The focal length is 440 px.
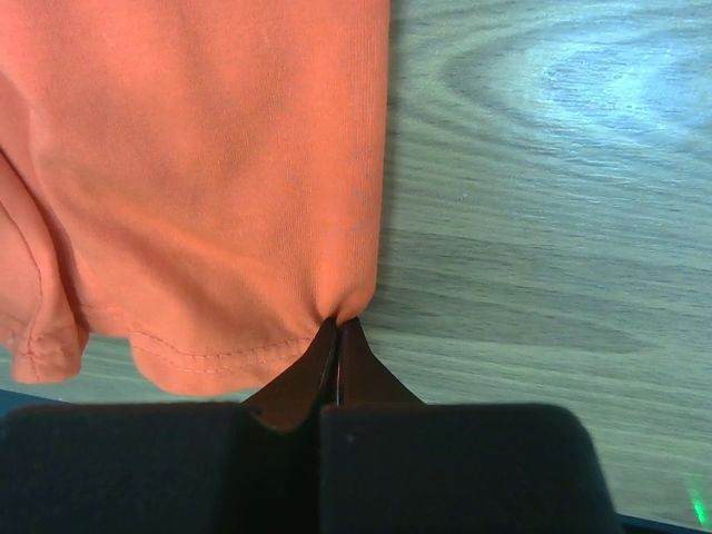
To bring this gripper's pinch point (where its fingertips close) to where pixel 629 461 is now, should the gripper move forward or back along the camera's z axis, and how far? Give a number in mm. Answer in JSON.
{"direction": "forward", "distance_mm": 23}

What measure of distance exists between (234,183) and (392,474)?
4.03 inches

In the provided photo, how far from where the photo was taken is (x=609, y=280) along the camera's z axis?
0.119 metres

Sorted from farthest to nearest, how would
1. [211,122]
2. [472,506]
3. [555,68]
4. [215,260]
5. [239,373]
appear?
[239,373] > [215,260] > [211,122] > [555,68] > [472,506]

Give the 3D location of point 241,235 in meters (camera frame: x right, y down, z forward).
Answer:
(-0.034, -0.010, 0.129)

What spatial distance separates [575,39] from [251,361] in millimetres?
133

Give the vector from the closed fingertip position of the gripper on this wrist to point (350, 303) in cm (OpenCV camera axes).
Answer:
(0.3, -0.9, -1.6)

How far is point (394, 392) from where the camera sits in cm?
8.5

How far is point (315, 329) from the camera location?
14.5cm

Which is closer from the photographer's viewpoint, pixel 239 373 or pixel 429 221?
pixel 429 221

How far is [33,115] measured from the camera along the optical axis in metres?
0.113

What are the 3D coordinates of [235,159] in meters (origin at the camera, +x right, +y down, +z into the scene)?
(-0.032, -0.029, 0.115)

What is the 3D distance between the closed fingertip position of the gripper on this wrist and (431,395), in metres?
0.048

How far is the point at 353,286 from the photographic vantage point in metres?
0.129

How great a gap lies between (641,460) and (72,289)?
0.733 ft

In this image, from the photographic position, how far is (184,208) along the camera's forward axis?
0.416 ft

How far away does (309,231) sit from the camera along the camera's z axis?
123 mm

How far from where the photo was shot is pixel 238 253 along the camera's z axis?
13.3 cm

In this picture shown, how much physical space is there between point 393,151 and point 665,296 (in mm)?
85

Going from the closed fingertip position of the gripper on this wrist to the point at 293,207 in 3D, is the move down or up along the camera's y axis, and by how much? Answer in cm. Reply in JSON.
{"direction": "up", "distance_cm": 3.6}

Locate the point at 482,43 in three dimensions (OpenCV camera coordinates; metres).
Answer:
(0.025, -0.046, 0.088)

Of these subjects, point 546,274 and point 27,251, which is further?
point 27,251

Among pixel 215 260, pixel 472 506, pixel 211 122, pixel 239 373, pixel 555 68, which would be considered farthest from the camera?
pixel 239 373

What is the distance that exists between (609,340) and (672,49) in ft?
0.273

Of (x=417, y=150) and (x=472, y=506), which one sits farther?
(x=417, y=150)

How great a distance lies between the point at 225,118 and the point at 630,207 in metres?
0.101

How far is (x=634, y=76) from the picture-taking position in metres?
0.087
